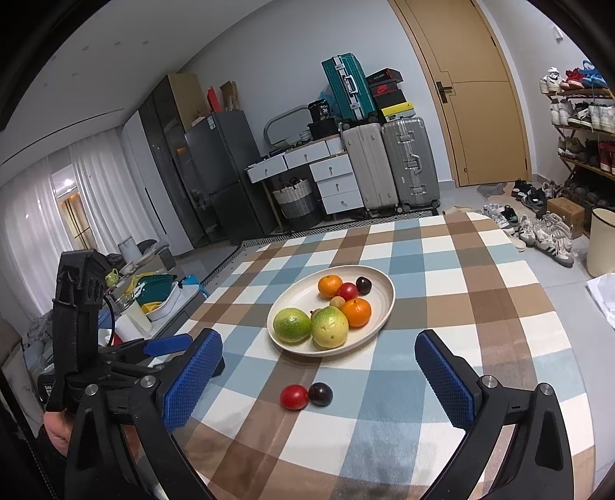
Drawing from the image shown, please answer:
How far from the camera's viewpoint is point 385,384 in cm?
22.8

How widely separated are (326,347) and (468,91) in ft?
7.933

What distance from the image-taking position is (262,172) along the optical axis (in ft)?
6.456

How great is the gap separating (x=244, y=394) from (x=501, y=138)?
2.598 m

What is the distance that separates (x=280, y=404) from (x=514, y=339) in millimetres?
290

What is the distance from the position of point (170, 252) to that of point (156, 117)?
187.8 cm

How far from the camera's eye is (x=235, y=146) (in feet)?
6.575

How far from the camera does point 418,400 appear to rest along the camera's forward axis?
0.641ft

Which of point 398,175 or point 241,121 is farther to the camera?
point 241,121

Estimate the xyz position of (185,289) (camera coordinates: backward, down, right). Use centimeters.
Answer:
(-93.1, 10.0, -59.9)

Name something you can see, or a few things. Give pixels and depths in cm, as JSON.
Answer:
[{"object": "teal suitcase", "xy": [348, 89], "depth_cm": 141.6}, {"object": "black pack", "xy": [322, 109], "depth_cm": 159.3}, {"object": "dark shoebox", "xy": [383, 90], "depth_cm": 144.8}]

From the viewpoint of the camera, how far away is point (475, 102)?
1.401 metres

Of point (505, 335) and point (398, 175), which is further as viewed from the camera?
point (398, 175)

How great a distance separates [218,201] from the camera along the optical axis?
2281mm

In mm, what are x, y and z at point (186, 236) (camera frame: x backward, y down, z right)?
(-2891, -419, -1832)

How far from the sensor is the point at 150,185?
2569mm

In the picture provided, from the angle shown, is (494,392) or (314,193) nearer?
(494,392)

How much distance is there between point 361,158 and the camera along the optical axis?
1.680m
